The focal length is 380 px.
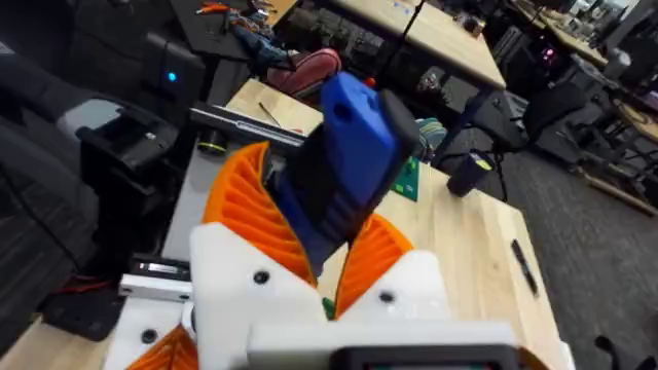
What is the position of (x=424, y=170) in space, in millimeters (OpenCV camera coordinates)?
(223, -24, 928)

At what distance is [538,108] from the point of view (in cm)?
241.8

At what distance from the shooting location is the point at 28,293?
3.436 ft

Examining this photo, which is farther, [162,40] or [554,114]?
[554,114]

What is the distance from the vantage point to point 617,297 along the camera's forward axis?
2307 millimetres

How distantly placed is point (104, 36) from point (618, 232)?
12.115ft

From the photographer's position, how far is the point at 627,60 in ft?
10.744

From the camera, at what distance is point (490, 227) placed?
87.9 centimetres

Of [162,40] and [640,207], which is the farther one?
[640,207]

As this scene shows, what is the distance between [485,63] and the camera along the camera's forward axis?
1.963 metres

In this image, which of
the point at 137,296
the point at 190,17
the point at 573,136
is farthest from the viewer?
the point at 573,136

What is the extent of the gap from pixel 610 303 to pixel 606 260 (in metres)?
0.453

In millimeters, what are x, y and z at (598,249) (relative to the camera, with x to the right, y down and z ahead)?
(1865, 489, 2639)

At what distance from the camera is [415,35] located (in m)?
1.757

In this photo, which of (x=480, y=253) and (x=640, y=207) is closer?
(x=480, y=253)

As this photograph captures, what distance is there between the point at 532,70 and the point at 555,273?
2355mm

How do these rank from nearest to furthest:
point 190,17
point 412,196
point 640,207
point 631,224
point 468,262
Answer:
1. point 468,262
2. point 412,196
3. point 190,17
4. point 631,224
5. point 640,207

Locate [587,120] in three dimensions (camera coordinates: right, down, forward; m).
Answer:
(2.491, -0.581, 3.682)

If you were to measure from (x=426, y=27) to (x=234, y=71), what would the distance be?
134.3cm

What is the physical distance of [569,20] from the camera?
3.660m

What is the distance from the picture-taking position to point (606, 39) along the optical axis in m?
3.469

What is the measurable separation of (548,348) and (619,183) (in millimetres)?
3711

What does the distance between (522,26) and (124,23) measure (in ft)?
11.522
